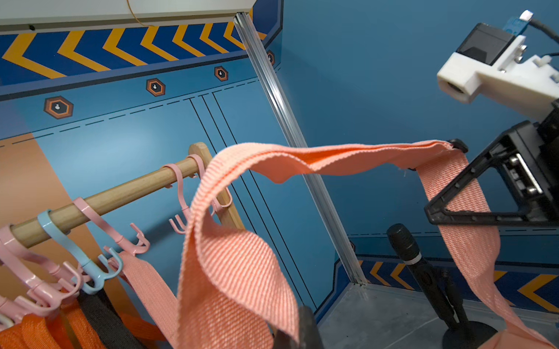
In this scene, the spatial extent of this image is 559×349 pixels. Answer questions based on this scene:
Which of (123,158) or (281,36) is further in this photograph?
(281,36)

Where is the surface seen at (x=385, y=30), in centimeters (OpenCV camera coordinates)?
(23.6, -29.9, 53.6)

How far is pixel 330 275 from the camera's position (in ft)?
2.84

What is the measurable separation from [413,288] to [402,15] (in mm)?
719

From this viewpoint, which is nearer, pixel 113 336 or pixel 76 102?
pixel 113 336

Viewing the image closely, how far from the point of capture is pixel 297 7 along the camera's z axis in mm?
679

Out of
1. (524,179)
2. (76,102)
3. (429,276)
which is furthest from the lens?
(76,102)

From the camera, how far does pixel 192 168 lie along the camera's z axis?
444mm

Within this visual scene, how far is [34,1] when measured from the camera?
5.430ft

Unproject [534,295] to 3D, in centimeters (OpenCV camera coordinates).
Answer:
(57.3, 25.5, 50.1)

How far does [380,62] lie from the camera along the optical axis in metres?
0.57

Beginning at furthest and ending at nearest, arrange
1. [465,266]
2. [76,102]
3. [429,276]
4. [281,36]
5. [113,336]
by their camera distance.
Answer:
[281,36]
[76,102]
[429,276]
[113,336]
[465,266]

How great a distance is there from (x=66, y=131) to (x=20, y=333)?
1.278 ft

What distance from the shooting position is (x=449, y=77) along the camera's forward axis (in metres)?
0.19

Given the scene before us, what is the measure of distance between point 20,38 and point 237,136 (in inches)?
18.48

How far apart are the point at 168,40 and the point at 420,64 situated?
0.64 m

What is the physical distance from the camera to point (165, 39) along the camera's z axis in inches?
27.38

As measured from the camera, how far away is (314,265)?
0.83 meters

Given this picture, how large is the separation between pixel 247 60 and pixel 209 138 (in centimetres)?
29.7

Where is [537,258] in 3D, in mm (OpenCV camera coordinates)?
(545, 167, 473)

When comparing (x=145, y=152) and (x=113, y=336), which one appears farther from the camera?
(x=145, y=152)

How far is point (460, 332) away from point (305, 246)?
461 mm

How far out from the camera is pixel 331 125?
74.5 centimetres
